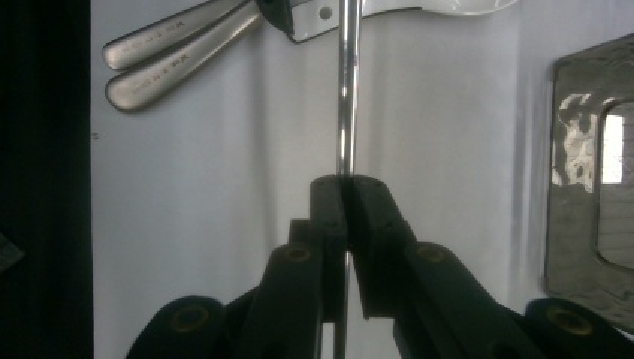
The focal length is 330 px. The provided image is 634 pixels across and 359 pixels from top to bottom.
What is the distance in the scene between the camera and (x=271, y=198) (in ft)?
0.542

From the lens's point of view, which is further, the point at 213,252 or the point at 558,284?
the point at 558,284

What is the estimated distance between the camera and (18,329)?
0.196m

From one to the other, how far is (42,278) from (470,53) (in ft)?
0.937

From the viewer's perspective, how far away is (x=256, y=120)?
0.161 metres

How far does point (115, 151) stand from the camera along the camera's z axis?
148 millimetres

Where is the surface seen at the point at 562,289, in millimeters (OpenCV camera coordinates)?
(146, 65, 190)

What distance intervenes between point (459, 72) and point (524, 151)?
0.064 meters

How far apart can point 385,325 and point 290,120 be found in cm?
12.5

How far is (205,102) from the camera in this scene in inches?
6.13

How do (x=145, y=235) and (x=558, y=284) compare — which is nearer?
(x=145, y=235)

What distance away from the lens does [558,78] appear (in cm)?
19.2

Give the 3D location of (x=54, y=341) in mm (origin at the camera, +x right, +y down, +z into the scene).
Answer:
(-163, 101, 201)

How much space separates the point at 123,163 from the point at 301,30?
0.343 feet

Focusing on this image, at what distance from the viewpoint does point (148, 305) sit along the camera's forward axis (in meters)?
0.155

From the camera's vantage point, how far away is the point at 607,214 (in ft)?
0.545

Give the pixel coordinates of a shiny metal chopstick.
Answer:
(347,90)

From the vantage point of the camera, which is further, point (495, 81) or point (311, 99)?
point (495, 81)
